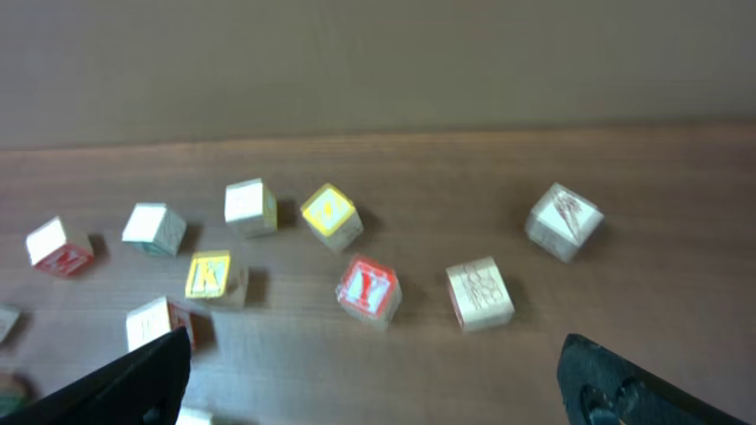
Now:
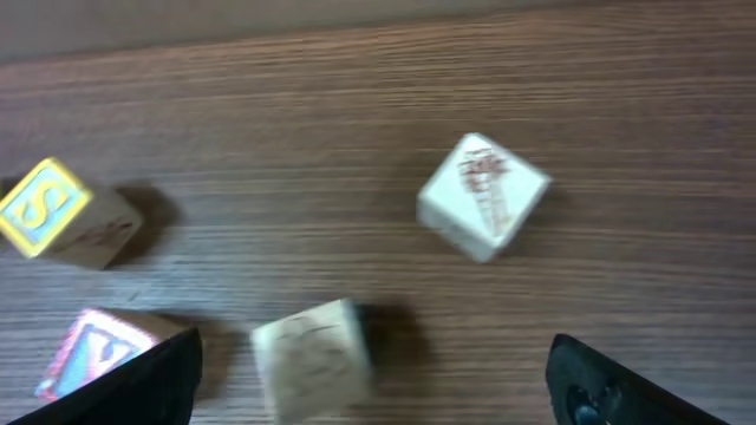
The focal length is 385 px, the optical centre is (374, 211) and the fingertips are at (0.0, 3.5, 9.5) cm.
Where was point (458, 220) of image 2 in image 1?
[556, 230]
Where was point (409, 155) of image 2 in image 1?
[517, 202]
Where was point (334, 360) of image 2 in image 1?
[493, 293]
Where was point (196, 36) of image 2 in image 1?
[388, 130]
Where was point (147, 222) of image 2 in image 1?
[365, 229]
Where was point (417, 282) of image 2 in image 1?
[527, 270]
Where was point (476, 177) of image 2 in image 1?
[562, 208]
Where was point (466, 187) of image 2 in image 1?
[558, 211]
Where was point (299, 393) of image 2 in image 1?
[476, 308]
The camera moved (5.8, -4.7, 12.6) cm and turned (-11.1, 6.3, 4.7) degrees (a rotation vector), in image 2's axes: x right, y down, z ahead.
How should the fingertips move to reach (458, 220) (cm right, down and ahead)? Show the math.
Match in image 1: (556, 230)
Lens distortion: small
With the camera's turn undone = (556, 230) rotated by (11.1, -6.3, -4.7) degrees = (506, 143)
Disparity in y = 143 − 220 = -77 px
Pixels from centre = 143 − 211 = -68 px
Depth = (focal length × move down − pixels from centre × move ahead) / disparity = (385 × (-4.7) − (-68) × 12.6) / (-77) = (-1809.5 − (-856.8)) / (-77) = -952.7 / (-77) = 12.4 cm
Right of the camera = (x − centre x) × depth / focal length = (458 − 374) × 12.4 / 385 = 2.7 cm
Down from the camera = (y − centre y) × depth / focal length = (220 − 211) × 12.4 / 385 = 0.3 cm
Offset = (right, down, depth) − fingertips = (2.7, 0.3, 12.4) − (0.0, 3.5, 9.5) = (2.7, -3.2, 2.9) cm
Between the fingers? no
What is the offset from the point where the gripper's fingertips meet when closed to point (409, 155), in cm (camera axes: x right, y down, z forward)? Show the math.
Match in image 1: (517, 202)
Lens distortion: small
With the camera's turn undone = (517, 202) rotated by (11.1, -6.3, -4.7) degrees = (469, 118)
Disparity in x = 469 − 409 = 60 px
Pixels from centre = 469 − 374 = 95 px
Depth = (focal length × move right − pixels from centre × move ahead) / disparity = (385 × 5.8 − 95 × 12.6) / 60 = (2233 − 1197) / 60 = 1036 / 60 = 17.3 cm
Right of the camera = (x − centre x) × depth / focal length = (409 − 374) × 17.3 / 385 = 1.6 cm
Down from the camera = (y − centre y) × depth / focal length = (155 − 211) × 17.3 / 385 = -2.5 cm
Offset = (right, down, depth) − fingertips = (1.6, -2.5, 17.3) − (0.0, 3.5, 9.5) = (1.6, -6.0, 7.8) cm
Between the fingers? no
